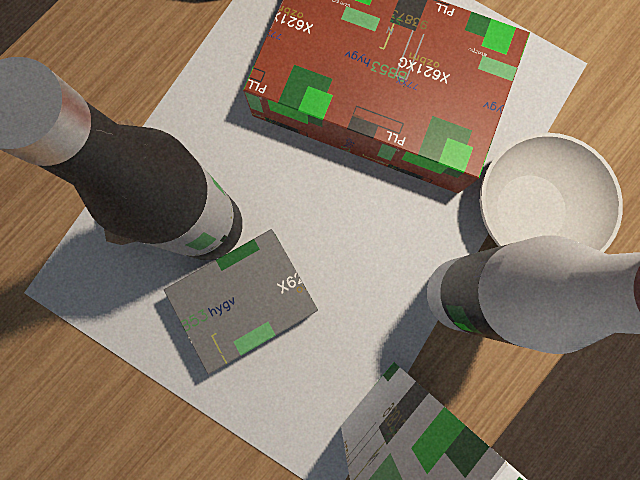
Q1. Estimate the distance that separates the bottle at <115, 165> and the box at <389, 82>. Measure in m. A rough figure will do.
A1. Around 0.22 m.

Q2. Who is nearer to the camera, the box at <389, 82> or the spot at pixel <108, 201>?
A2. The spot at pixel <108, 201>.

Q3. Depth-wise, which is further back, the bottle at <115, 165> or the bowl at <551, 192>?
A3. The bowl.

